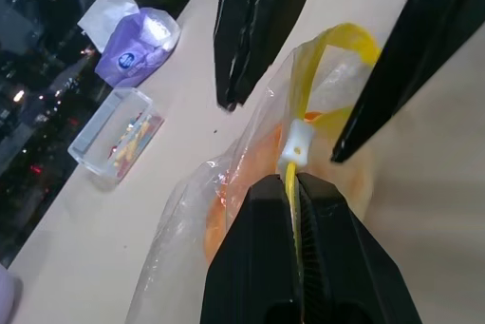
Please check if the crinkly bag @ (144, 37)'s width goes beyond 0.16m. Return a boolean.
False
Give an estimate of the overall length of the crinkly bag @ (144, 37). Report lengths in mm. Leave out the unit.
139
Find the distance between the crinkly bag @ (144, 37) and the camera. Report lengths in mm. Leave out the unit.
535
